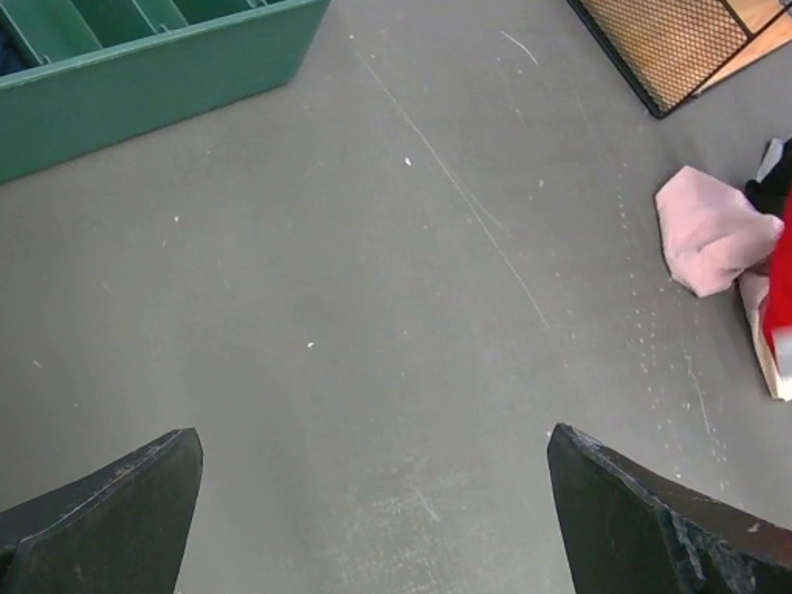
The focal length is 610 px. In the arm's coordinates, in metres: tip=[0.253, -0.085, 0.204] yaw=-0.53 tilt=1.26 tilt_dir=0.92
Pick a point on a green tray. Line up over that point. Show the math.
Green tray: at (134, 62)
Spot straight below the gripper: (248, 526)
Gap right in the image ≈ -0.083 m
Gap up in the image ≈ 0.207 m
Image right, in the arm's axes = (cos(yaw), sin(yaw)) = (cos(-0.53), sin(-0.53)) = (0.863, -0.506)
Image up, in the arm's axes = (-sin(yaw), cos(yaw)) = (0.506, 0.863)
Move = gap right · image right + gap up · image up = -0.083 · (0.863, -0.506) + 0.207 · (0.506, 0.863) = (0.033, 0.221) m
New position = tip + move = (0.253, -0.085) + (0.033, 0.221) = (0.286, 0.136) m
Distance to move = √(0.033² + 0.221²) = 0.223 m
Lined up to begin with (within 0.02 m)? 0.223 ≥ 0.02, so no
